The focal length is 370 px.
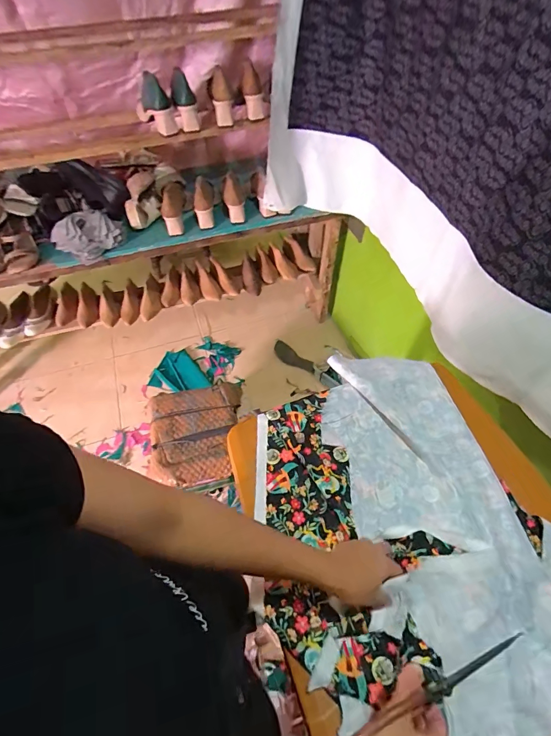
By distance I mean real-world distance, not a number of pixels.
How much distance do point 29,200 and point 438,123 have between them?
1.189 metres

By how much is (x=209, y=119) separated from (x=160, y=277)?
0.962 metres

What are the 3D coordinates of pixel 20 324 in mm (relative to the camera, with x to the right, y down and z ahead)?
(-999, -169, 1433)

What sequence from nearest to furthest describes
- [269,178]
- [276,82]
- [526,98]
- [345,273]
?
[526,98] → [276,82] → [269,178] → [345,273]

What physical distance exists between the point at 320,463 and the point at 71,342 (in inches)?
59.54

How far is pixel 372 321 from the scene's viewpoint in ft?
5.410

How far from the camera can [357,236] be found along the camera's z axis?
54.24 inches

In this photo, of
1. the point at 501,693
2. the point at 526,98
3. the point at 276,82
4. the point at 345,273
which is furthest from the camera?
the point at 345,273

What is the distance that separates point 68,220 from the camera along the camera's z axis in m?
1.128

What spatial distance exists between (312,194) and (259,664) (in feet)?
4.807

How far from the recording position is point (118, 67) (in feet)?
3.452

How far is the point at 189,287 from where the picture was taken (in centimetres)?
159.4

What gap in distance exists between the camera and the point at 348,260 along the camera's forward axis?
1.484m

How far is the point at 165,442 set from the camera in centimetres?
112.7

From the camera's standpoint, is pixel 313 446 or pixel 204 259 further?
pixel 204 259

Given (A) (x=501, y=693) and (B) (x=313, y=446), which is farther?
(B) (x=313, y=446)

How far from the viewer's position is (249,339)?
1.894 meters

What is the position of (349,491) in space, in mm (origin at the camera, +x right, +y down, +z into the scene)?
(118, 198, 587)

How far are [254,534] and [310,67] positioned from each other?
1.186m

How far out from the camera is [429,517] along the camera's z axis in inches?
22.38

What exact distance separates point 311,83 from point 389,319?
91.8cm

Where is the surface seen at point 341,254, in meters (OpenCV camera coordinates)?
(0.263, -0.452, 1.461)

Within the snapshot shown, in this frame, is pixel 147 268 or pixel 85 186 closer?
pixel 85 186
